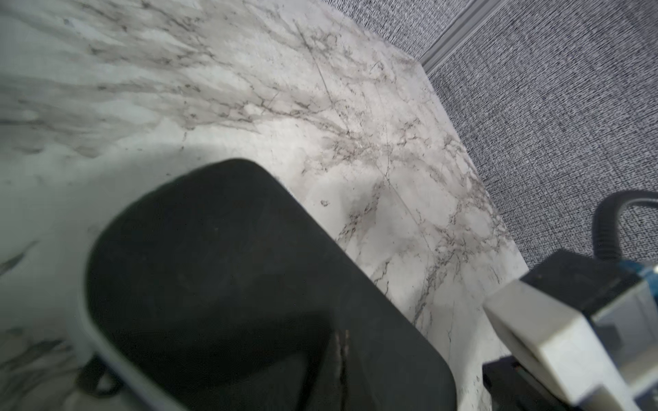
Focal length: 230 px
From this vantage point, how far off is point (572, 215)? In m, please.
It's roughly 0.470 meters from the lens.
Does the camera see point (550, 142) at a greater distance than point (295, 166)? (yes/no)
yes
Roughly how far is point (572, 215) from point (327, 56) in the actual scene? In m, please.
About 0.566 meters.
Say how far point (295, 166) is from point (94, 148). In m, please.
Somewhere around 0.099 meters.
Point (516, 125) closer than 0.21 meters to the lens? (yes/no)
no
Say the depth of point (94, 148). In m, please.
Estimated at 0.097 meters.
